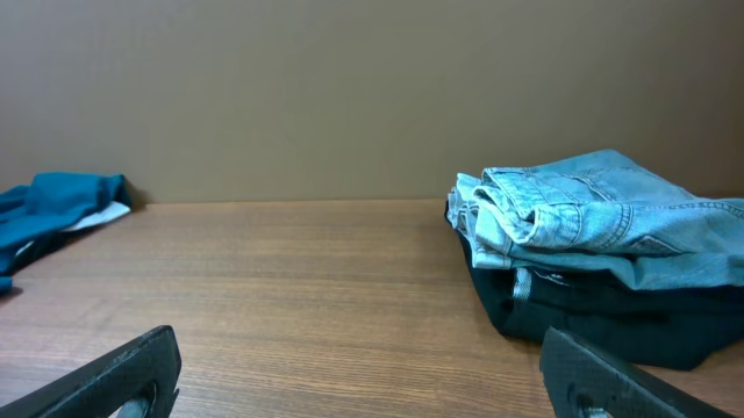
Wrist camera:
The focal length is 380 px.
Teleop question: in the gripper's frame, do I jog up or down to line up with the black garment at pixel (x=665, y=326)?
You'd move down.
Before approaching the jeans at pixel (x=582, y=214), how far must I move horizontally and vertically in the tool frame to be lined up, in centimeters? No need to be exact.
You'd move 18 cm right and 7 cm down.
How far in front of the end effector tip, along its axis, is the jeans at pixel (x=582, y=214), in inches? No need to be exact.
Roughly 9 in.
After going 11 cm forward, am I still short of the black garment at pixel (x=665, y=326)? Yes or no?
yes
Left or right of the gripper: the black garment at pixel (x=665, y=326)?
Right for the black garment at pixel (x=665, y=326).
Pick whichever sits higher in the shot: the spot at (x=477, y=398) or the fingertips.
The fingertips are higher in the shot.
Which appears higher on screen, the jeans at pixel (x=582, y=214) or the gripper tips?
The jeans at pixel (x=582, y=214) is higher in the 2D image.
